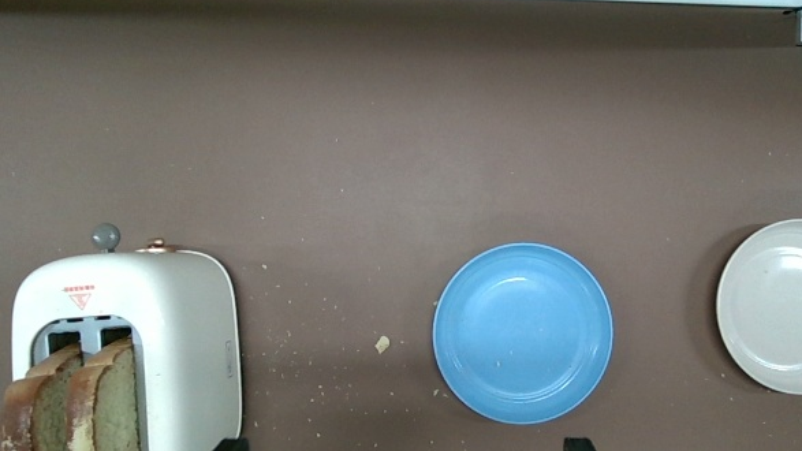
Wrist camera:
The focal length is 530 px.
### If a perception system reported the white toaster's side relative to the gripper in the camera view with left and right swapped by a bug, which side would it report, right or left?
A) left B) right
B)

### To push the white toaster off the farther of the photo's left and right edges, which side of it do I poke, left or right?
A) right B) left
B)

